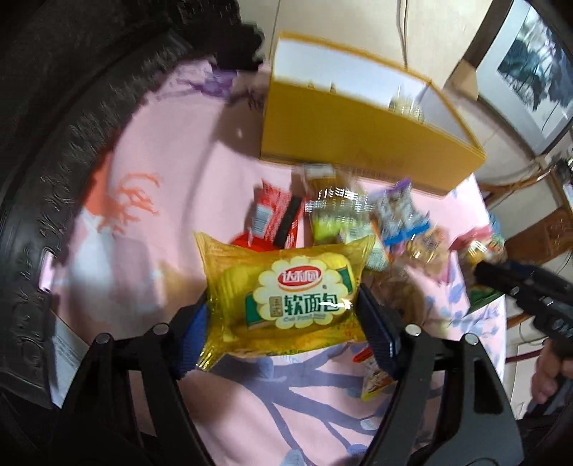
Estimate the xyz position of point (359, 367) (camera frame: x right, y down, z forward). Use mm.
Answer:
(77, 146, 188)

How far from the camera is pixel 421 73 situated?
392 mm

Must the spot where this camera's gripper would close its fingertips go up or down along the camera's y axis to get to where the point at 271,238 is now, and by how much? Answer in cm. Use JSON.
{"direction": "up", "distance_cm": 2.5}

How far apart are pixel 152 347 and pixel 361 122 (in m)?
0.249

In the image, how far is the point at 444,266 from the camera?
236 millimetres

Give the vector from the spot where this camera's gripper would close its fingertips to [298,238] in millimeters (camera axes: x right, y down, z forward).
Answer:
(13, -23, 108)

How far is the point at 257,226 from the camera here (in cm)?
21.6

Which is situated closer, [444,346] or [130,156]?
[444,346]

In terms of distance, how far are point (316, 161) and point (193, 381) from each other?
0.930 ft

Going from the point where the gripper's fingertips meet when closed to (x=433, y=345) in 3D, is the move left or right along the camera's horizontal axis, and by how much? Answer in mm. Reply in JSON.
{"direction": "right", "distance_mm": 55}

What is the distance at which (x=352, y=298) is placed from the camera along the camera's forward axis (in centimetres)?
10.0

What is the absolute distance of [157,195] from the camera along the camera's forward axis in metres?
0.229

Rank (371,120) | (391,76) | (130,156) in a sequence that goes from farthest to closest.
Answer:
1. (391,76)
2. (130,156)
3. (371,120)

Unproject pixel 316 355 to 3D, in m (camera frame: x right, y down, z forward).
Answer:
(0.030, 0.125, 0.189)

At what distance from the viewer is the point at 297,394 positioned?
168mm

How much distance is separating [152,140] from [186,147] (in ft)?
0.198

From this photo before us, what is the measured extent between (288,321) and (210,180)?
0.207 m

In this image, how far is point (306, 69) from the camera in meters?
0.341

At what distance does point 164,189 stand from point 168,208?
0.029 meters

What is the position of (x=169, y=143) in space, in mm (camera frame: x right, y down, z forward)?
(-166, -121, 266)

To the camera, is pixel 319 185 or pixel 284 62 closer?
pixel 319 185

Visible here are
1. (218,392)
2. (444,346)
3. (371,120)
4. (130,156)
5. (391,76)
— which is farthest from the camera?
(391,76)

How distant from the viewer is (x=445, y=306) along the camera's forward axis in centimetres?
23.3

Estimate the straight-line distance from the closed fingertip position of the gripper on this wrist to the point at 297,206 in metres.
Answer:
0.113

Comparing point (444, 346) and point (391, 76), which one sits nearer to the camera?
point (444, 346)

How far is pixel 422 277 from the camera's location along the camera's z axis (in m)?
0.247

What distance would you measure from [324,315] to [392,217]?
19.3 centimetres
